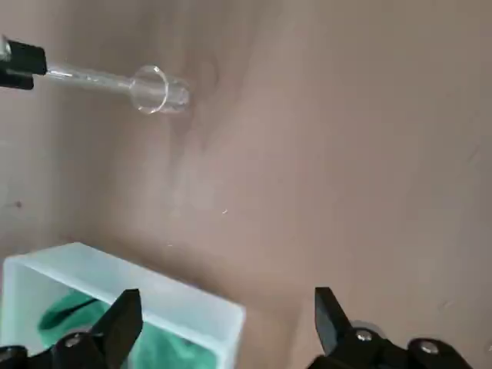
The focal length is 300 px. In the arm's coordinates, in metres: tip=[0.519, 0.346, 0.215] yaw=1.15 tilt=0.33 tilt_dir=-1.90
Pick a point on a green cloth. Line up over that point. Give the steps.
Green cloth: at (157, 349)
Going straight down, the gripper lands at: (298, 206)
Error right in the picture ≈ -0.172 m
Error up in the picture ≈ -0.192 m
Picture right, in the arm's axes = (cos(yaw), sin(yaw)) = (cos(1.15), sin(1.15)) = (0.408, 0.913)
Picture up, in the arm's axes = (-sin(yaw), cos(yaw)) = (-0.913, 0.408)
Move = error right × picture right + error up × picture up = -0.172 × (0.408, 0.913) + (-0.192) × (-0.913, 0.408) = (0.105, -0.235) m
Goal = tip + move = (0.519, 0.346) + (0.105, -0.235) = (0.624, 0.111) m
Length of the move = √(0.105² + (-0.235)²) = 0.257 m
Lined up before the move (within 0.02 m)? 0.257 ≥ 0.02, so no
